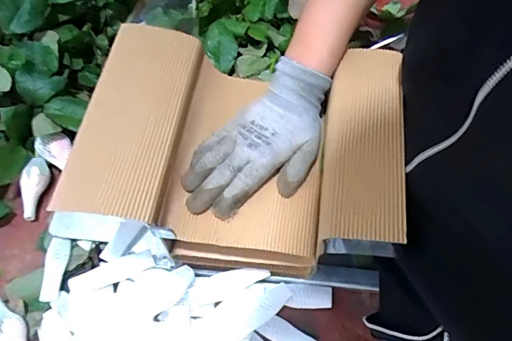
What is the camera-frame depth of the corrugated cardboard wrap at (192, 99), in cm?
39.3
